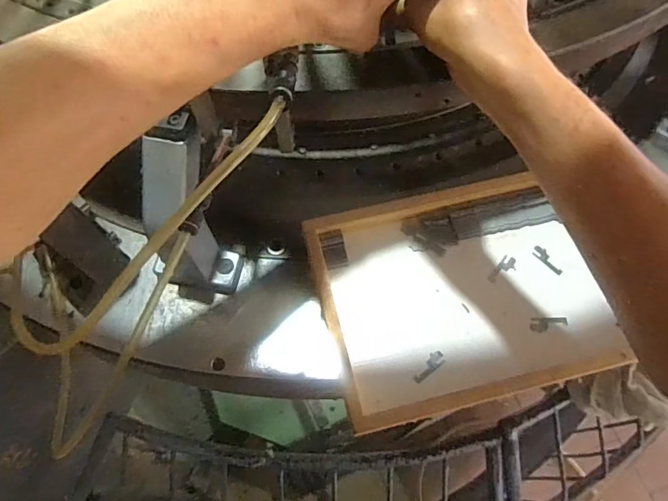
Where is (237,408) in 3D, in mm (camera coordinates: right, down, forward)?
(-259, 423, 1283)

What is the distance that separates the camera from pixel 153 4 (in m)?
0.218

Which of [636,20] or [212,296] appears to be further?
[212,296]

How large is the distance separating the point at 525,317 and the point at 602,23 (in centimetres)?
24.9

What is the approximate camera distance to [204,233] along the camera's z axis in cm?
43.7

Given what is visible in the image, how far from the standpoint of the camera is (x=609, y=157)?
250 millimetres

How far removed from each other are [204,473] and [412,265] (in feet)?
3.825

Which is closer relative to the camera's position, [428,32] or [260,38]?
[260,38]

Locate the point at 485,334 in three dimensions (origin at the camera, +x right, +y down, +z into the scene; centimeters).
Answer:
(13.9, 7.7, 43.9)

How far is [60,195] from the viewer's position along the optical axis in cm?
22.1

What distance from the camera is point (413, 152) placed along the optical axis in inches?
20.59

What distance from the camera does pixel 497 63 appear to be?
0.264 meters

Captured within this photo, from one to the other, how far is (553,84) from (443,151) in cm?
26.3

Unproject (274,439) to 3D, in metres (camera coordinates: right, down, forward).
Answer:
(-0.160, 0.510, 1.294)

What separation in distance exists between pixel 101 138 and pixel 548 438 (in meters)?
1.197

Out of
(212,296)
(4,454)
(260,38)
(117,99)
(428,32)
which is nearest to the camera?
(117,99)

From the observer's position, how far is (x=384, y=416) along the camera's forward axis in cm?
39.8

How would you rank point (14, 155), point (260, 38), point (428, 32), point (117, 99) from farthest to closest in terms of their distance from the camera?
point (428, 32)
point (260, 38)
point (117, 99)
point (14, 155)

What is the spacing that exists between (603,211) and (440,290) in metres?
0.217

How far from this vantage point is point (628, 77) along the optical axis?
0.572 metres

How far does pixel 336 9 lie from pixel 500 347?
31.6 cm

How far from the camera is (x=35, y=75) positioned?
19.7cm

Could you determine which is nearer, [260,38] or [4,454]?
[260,38]
